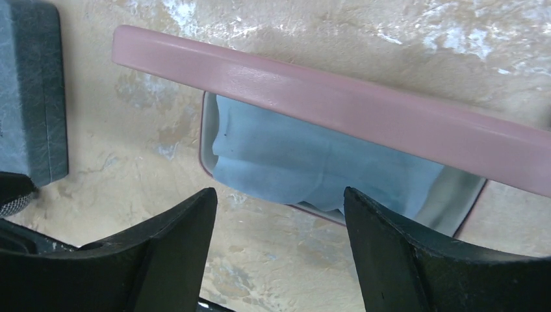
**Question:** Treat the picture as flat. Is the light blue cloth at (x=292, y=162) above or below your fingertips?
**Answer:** above

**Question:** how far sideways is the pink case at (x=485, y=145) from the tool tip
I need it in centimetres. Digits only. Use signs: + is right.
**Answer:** +5.3

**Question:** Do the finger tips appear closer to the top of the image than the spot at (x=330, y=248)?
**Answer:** yes

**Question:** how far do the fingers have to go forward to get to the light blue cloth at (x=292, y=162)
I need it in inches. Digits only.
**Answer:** 1.6

